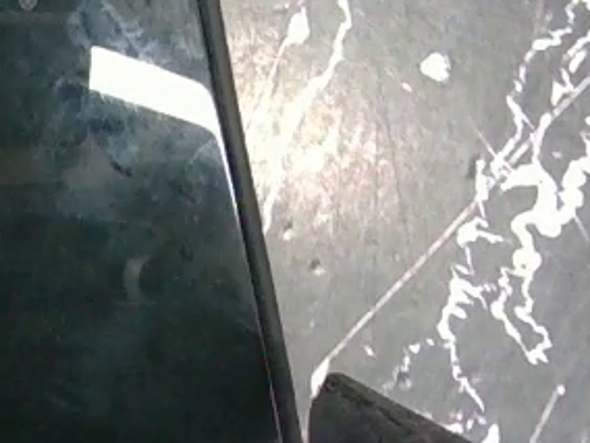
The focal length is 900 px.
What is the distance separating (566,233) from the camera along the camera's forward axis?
0.19 metres

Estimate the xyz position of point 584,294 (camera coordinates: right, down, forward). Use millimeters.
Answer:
(54, 15, 195)

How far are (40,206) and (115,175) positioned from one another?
1.4 cm

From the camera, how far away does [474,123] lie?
182mm

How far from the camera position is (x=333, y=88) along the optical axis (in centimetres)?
17.2

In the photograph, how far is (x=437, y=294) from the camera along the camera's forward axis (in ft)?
0.61

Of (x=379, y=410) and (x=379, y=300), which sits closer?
(x=379, y=410)

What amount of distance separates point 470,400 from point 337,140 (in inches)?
2.35

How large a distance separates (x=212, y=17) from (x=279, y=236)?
42 mm

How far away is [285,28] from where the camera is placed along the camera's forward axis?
16.7 centimetres

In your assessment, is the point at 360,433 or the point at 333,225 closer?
the point at 360,433

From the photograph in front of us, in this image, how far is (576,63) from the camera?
0.612 ft

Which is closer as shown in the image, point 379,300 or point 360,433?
point 360,433

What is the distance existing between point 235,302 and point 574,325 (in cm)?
7.3

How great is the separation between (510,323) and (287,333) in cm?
4.5

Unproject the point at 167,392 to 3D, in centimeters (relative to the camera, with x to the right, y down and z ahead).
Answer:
(-2.3, 3.0, 15.8)

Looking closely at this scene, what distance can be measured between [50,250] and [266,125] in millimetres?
46

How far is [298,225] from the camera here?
0.570 ft

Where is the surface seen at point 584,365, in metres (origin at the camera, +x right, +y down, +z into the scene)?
(0.056, 0.029, 0.198)

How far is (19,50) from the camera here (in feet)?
0.47

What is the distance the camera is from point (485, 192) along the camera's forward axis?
0.607ft
